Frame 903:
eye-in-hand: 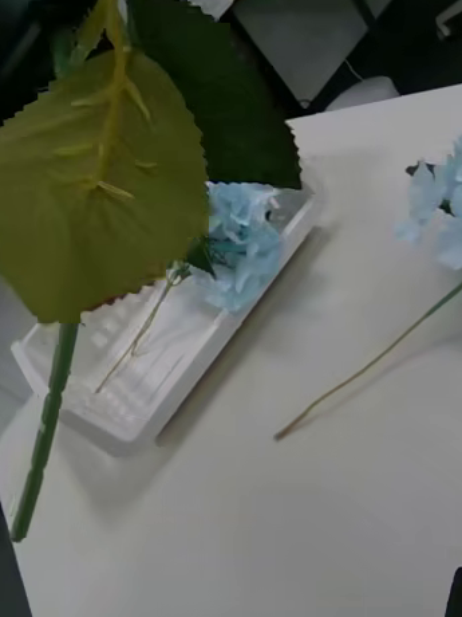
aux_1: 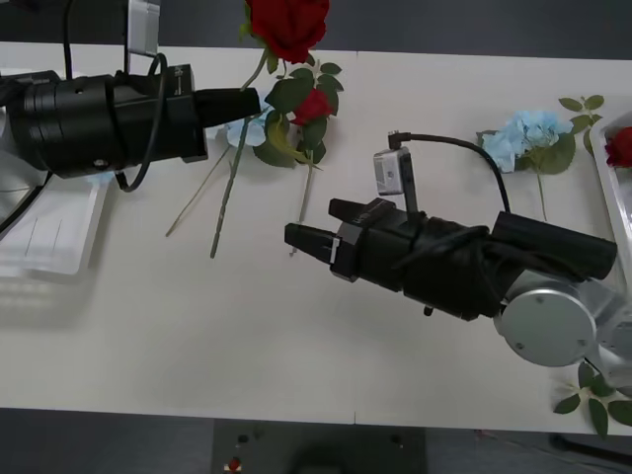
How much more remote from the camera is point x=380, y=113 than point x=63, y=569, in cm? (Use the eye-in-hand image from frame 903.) around 15.3 cm
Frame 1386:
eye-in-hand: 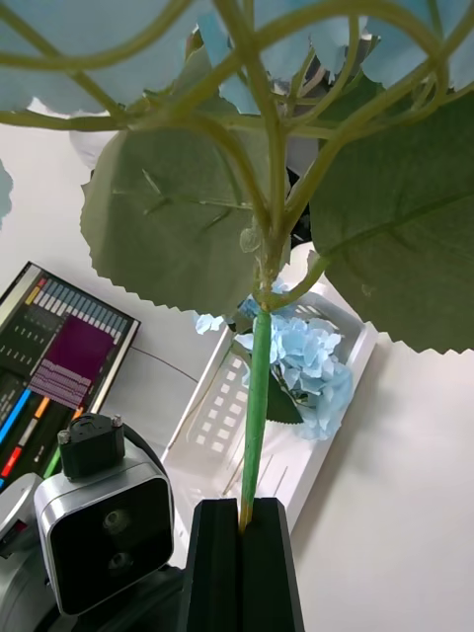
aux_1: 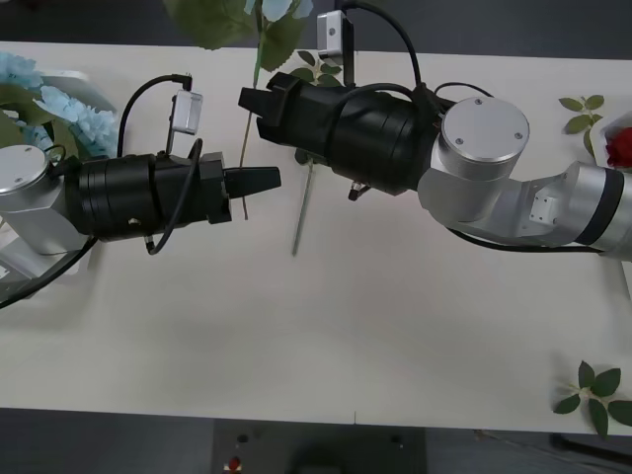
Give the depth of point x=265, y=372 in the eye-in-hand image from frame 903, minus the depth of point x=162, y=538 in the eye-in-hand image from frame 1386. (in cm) 36.3 cm
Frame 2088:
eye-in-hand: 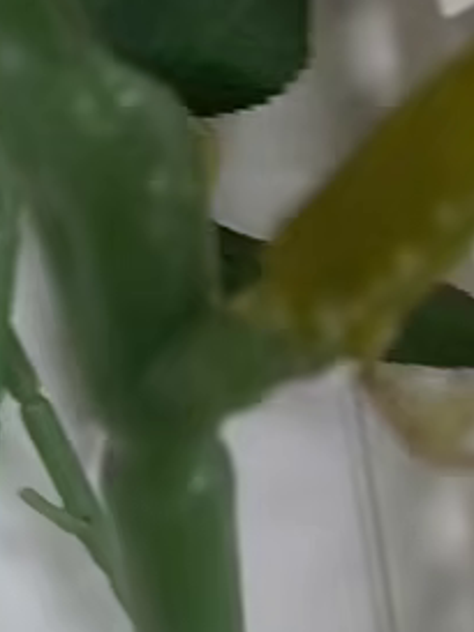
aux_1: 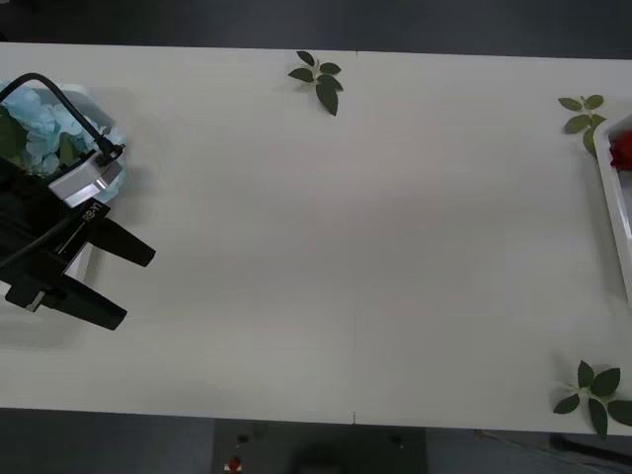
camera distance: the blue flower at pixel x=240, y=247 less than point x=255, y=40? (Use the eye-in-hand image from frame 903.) yes
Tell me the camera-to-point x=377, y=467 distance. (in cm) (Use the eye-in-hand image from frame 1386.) around 42.8 cm
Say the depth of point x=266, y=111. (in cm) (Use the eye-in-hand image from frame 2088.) around 18.8 cm
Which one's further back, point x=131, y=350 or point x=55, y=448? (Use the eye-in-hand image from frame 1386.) point x=131, y=350
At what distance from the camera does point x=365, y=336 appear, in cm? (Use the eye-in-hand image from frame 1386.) around 49.4 cm
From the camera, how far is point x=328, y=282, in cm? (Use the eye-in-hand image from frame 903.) around 53.0 cm
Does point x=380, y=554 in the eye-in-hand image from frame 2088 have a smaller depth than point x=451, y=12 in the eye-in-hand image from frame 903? yes
